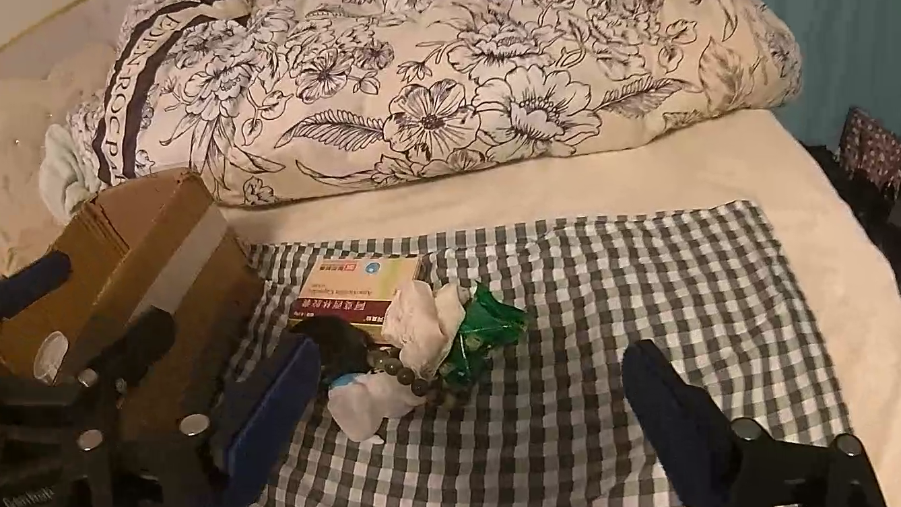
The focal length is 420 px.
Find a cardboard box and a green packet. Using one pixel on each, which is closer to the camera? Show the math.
Cardboard box: at (152, 239), depth ≈ 24.8 cm
Green packet: at (492, 324), depth ≈ 28.1 cm
Compare the depths: 24.8 < 28.1
Closer: cardboard box
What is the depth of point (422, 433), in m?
0.262
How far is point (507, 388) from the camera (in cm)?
27.9
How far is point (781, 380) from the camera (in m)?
0.214
